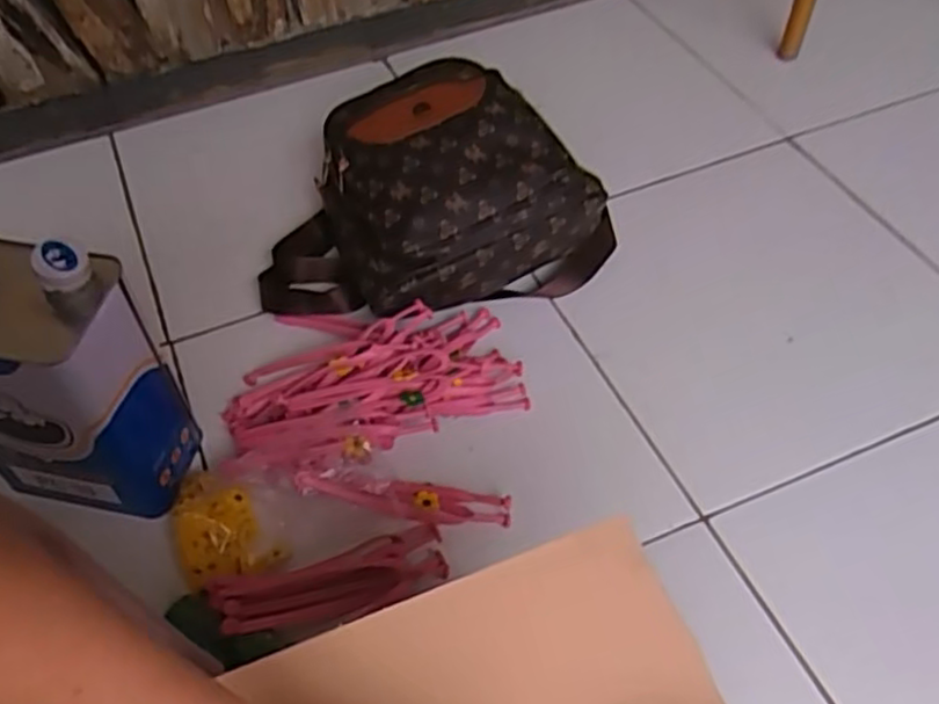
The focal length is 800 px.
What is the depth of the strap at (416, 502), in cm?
71.0
